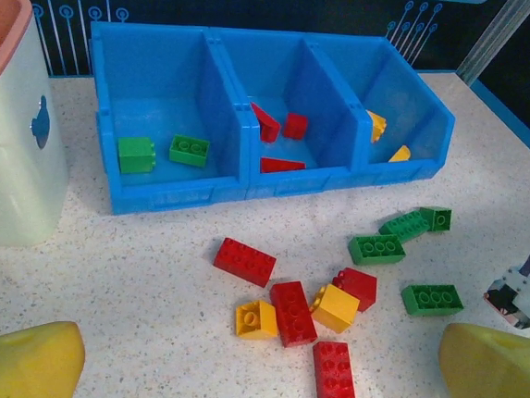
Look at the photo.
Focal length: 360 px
**Question:** If this photo were rotated 90 degrees counterclockwise, would the beige holder @ x=0, y=146 end up nearer the bottom or top?
A: bottom B: top
**Answer:** A

**Question:** Of two statements, 'the beige holder @ x=0, y=146 is left of the centre' and 'the beige holder @ x=0, y=146 is right of the centre', which is false, the second or the first?
A: the second B: the first
**Answer:** A

